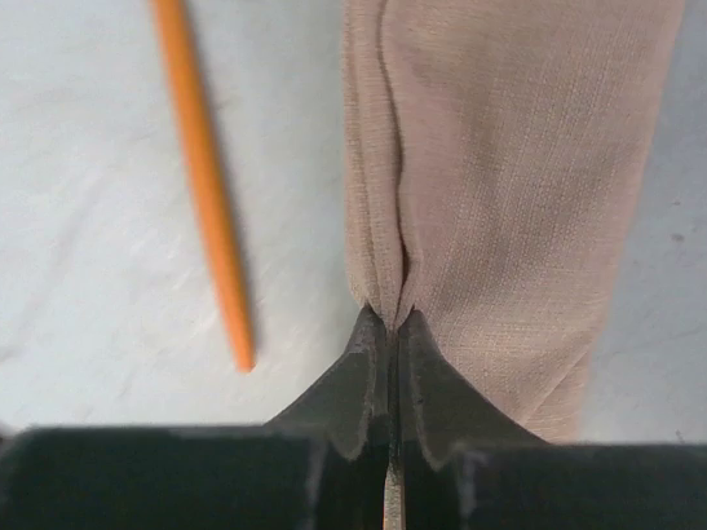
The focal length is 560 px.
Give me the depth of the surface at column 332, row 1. 14.6 centimetres
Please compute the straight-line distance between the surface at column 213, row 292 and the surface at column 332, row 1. 8.8 centimetres
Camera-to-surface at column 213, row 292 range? 16.9 centimetres
